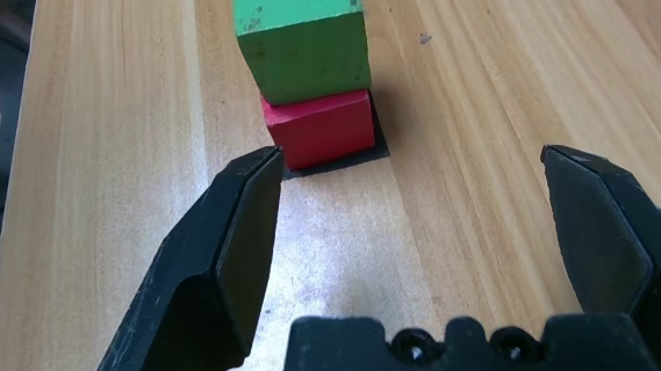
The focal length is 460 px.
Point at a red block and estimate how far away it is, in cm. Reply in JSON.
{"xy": [318, 130], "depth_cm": 18.0}
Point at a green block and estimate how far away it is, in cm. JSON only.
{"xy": [300, 34], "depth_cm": 14.2}
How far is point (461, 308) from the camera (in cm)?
16.8
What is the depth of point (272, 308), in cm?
17.3
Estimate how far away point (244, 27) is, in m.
0.138
